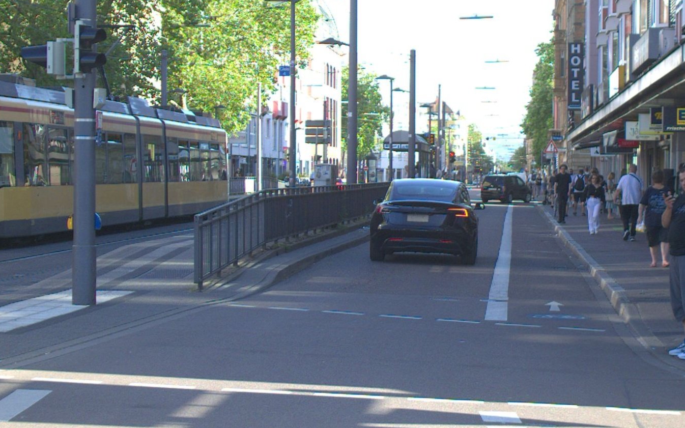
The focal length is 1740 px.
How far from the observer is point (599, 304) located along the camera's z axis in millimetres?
21954

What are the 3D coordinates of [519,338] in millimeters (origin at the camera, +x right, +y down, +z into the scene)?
(1757, 1224, 17349)

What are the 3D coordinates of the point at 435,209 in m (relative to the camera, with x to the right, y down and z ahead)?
(1.55, -0.08, 28.93)

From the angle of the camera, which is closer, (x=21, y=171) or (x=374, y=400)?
(x=374, y=400)

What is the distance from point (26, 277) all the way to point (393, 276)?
5.38 meters

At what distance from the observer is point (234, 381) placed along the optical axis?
13.2 m

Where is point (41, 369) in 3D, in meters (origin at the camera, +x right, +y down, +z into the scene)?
(-2.33, 1.19, 13.47)

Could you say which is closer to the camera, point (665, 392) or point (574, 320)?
point (665, 392)

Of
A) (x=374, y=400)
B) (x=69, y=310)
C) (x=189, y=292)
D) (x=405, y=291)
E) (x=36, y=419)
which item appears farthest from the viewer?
(x=405, y=291)

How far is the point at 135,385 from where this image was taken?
12.6 meters

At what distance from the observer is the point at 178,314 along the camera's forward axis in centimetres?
1844

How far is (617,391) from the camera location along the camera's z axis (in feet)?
43.7

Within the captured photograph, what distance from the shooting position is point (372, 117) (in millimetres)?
45513

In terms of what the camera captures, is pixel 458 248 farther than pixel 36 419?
Yes

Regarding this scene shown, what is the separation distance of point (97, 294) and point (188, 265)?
526cm

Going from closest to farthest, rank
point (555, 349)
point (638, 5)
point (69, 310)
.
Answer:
1. point (555, 349)
2. point (69, 310)
3. point (638, 5)

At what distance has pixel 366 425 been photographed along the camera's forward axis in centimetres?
1109

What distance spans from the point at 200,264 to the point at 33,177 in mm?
10367

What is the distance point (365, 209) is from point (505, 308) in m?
21.4

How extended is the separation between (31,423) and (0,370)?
8.57ft

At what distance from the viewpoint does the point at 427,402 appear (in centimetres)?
1233

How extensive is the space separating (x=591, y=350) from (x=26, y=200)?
19535 mm

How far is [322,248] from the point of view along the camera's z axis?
29.5m
